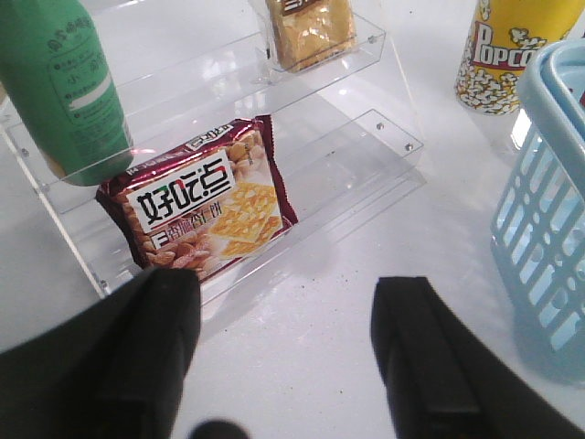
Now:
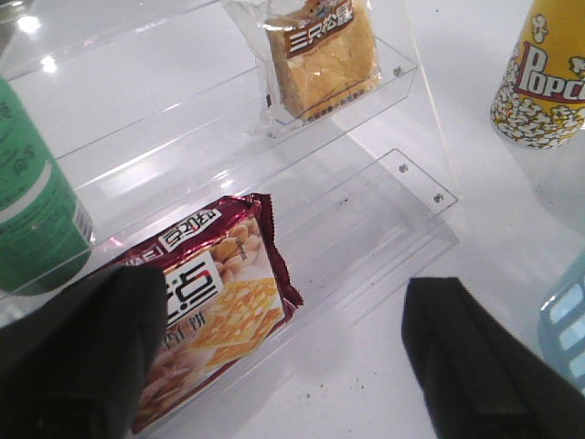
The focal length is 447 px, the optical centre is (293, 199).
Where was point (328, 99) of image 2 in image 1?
[315, 55]
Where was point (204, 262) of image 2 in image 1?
[221, 159]
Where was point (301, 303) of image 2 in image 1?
[296, 221]
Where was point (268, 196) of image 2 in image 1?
[268, 116]
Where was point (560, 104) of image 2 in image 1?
[507, 72]
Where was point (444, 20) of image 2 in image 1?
[416, 19]
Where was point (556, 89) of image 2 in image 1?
[501, 58]
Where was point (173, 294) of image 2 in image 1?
[198, 180]
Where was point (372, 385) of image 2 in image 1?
[354, 281]
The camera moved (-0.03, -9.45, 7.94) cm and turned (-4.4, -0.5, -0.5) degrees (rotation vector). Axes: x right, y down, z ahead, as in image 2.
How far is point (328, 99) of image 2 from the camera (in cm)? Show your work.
Match in image 1: (315, 55)
Lens distortion: small
Without the rotation = (315, 55) rotated by (4.4, 0.5, 0.5) degrees = (321, 16)
Shift in y = 16 − 99 = -83 px
Pixels from centre = 16 − 199 = -183 px
Depth = (focal length × move down − pixels from centre × move ahead) ÷ shift = (447 × (-9.45) − (-183) × 7.94) ÷ (-83) = (-4224.15 − (-1453.02)) ÷ (-83) = -2771.13 ÷ (-83) = 33.4 cm
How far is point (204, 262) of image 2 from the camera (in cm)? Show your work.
Match in image 1: (221, 159)
Lens distortion: small
Without the rotation = (221, 159) rotated by (4.4, 0.5, 0.5) degrees = (225, 124)
Shift in y = 124 − 262 = -138 px
Pixels from centre = 124 − 199 = -75 px
Depth = (focal length × move down − pixels from centre × move ahead) ÷ shift = (447 × (-9.45) − (-75) × 7.94) ÷ (-138) = (-4224.15 − (-595.5)) ÷ (-138) = -3628.65 ÷ (-138) = 26.3 cm
